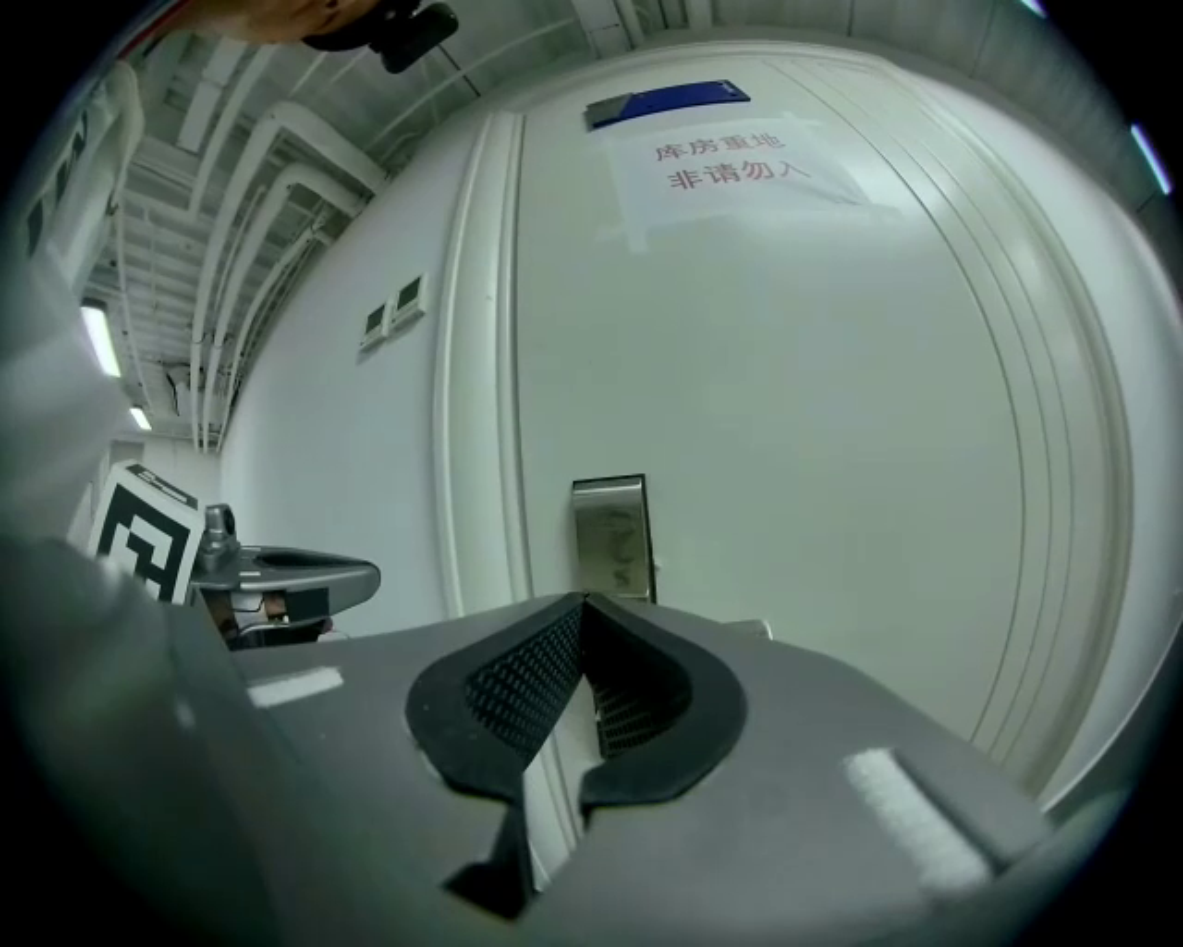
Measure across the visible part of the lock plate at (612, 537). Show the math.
Physical size ≈ 6.7 cm
Opposite edges: (575, 541), (649, 537)
Size in pixels = √((649 − 575)² + (541 − 537)²) = 74 px
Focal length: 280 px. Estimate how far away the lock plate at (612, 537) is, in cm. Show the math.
Distance from the camera = focal length × physical size / size in pixels = 280 × 6.7 / 74 = 25.4 cm
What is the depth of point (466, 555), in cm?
28.9
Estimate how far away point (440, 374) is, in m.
0.307
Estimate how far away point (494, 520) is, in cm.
28.9
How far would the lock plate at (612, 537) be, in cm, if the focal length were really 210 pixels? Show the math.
Distance from the camera = focal length × physical size / size in pixels = 210 × 6.7 / 74 = 19.0 cm
